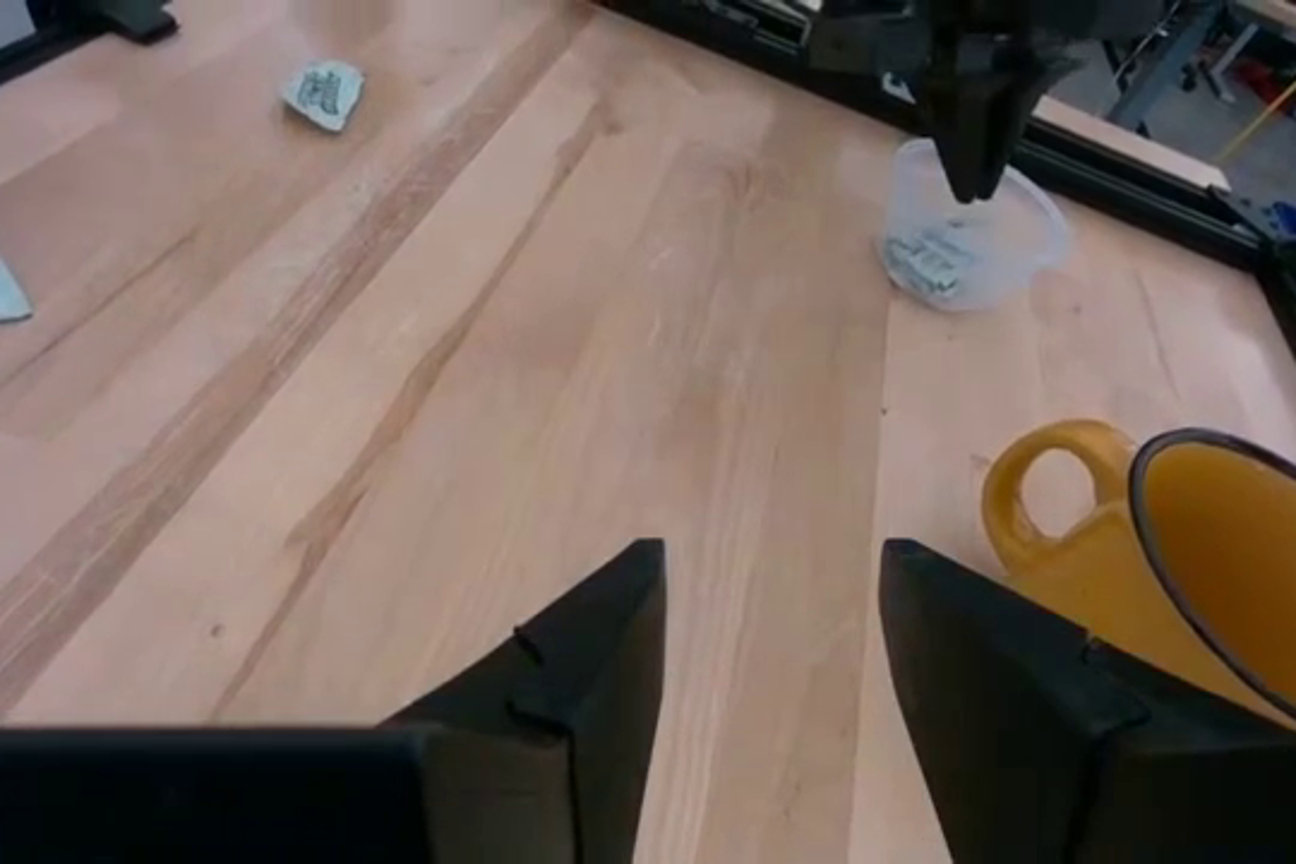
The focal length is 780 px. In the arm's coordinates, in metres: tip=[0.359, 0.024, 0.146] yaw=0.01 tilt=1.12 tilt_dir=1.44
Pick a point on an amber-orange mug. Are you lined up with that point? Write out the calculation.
Amber-orange mug: pixel (1268, 577)
Going straight down, the gripper lands at: (587, 849)
Gap right in the image ≈ 0.236 m
Gap up in the image ≈ 0.095 m
Image right, in the arm's axes = (cos(yaw), sin(yaw)) = (cos(0.01), sin(0.01)) = (1.000, 0.010)
Image up, in the arm's axes = (-sin(yaw), cos(yaw)) = (-0.010, 1.000)
Move = gap right × image right + gap up × image up = 0.236 × (1.000, 0.010) + 0.095 × (-0.010, 1.000) = (0.235, 0.097) m
Goal = tip + move = (0.359, 0.024) + (0.235, 0.097) = (0.594, 0.121) m
Distance to move = √(0.235² + 0.097²) = 0.254 m
Lined up (within 0.02 m)? 0.254 ≥ 0.02, so no
